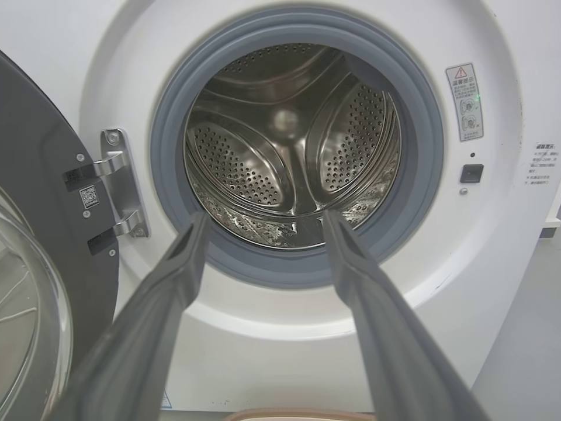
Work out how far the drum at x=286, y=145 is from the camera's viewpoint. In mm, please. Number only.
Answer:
714
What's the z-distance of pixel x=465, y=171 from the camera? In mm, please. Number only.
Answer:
343
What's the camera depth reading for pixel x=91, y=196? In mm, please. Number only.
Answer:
293
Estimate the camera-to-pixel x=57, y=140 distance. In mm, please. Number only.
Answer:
254
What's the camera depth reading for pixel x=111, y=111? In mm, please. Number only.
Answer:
314
